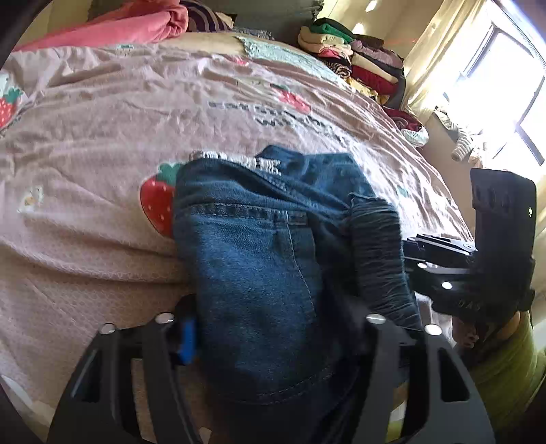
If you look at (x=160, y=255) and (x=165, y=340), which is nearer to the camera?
(x=165, y=340)

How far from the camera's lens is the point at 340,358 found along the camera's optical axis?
0.09 m

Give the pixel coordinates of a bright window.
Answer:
(504,85)

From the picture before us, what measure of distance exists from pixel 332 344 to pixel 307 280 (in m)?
0.04

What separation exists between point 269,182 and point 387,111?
187.0 centimetres

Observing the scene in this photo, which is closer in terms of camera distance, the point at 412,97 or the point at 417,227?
the point at 417,227

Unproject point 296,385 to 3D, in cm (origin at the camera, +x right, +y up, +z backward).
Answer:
(1.2, -7.4, -7.6)

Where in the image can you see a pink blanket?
(113, 27)

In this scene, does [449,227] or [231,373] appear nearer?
[231,373]

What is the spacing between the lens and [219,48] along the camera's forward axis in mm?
535

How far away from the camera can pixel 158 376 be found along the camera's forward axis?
0.146ft

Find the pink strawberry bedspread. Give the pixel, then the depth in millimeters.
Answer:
(102, 136), 146 millimeters

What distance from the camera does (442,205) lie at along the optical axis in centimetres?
33.8

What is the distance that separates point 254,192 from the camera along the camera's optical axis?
12.2 centimetres

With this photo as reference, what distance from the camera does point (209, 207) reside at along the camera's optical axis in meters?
0.11

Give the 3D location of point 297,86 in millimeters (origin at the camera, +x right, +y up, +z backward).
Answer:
(56, 297, -375)

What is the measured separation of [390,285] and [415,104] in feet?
6.42

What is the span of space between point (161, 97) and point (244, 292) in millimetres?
256

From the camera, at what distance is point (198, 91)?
0.24 meters

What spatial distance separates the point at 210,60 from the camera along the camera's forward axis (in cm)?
30.9
